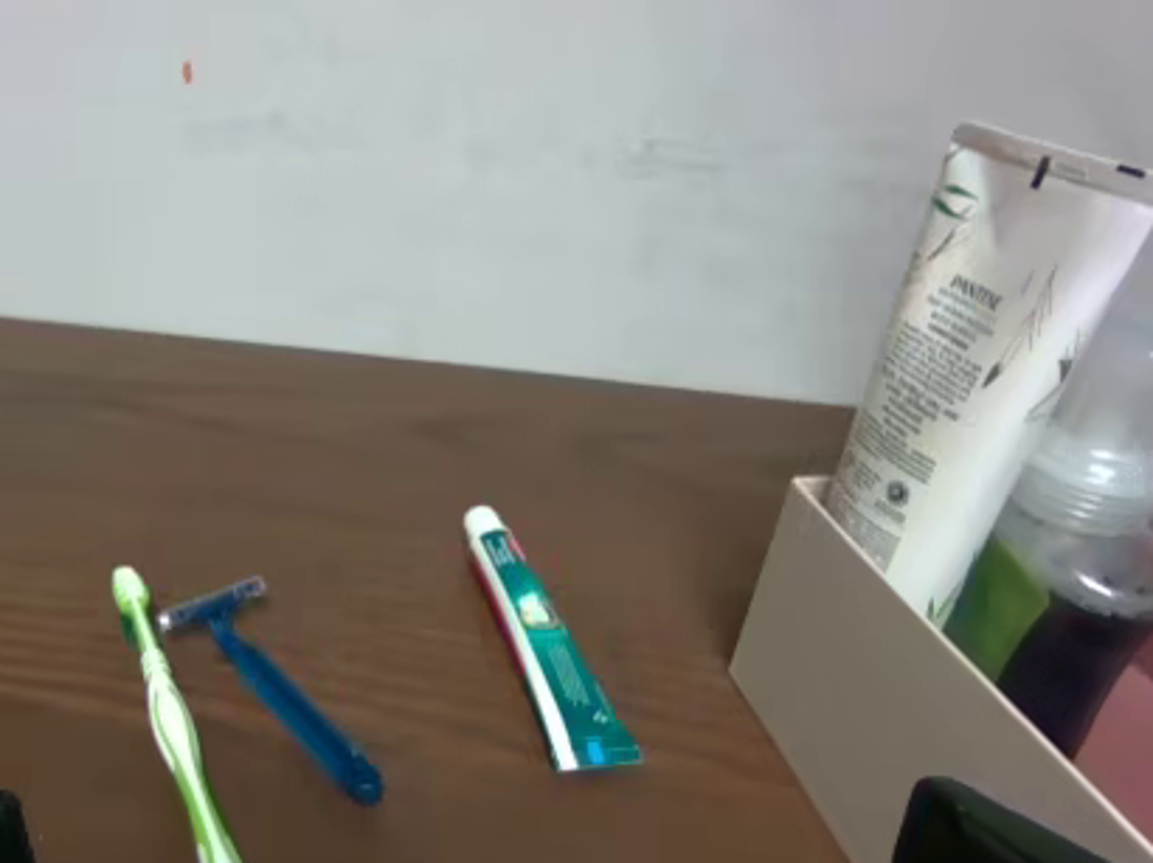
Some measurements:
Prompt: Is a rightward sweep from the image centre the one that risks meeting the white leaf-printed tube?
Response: Yes

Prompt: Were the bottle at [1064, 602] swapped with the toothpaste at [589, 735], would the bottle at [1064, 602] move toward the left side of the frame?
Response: Yes

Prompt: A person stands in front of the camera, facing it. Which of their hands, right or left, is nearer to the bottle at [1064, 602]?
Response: Left

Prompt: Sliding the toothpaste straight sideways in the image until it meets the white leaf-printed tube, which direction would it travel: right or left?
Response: Right

